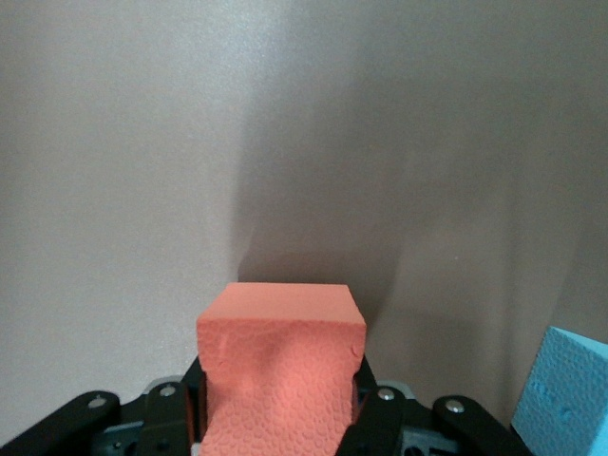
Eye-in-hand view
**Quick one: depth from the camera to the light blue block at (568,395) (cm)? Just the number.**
16.5

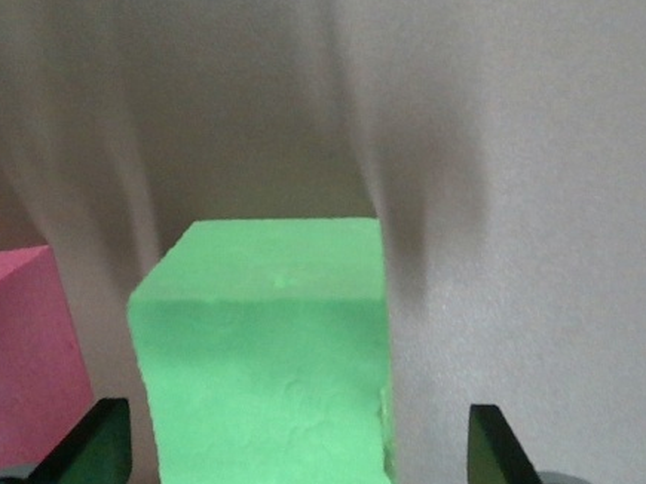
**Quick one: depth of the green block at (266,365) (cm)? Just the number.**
13.1

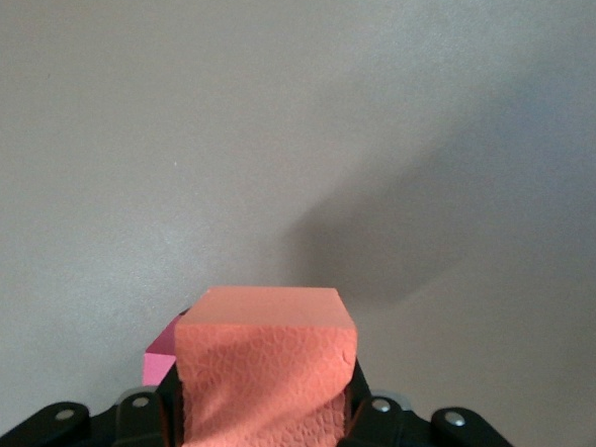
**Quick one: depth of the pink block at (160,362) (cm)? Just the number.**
20.9

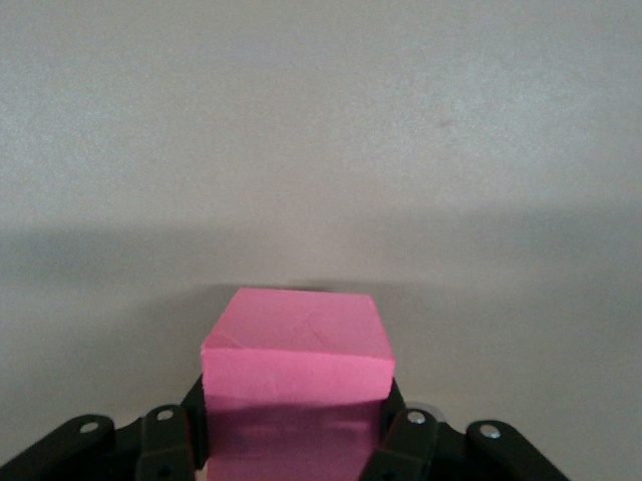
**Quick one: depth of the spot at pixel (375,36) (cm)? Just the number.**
19.9

